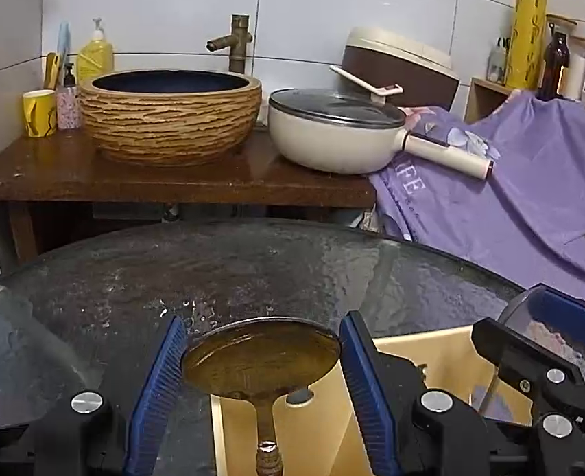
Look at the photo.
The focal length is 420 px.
Operator: Which of point (x=33, y=107) and the brown-handled ladle at (x=261, y=359) is at the front, depth-wise?
Robot: The brown-handled ladle at (x=261, y=359).
Operator: How far is point (x=73, y=368) beyond point (x=545, y=356) as seen from the camera (cm)? Round it. Say it as you would aloud.
Robot: Nineteen centimetres.
Operator: Depth to point (x=551, y=422), please. Answer in cm. Round it. Say it as you would aloud.
Robot: Seven centimetres.
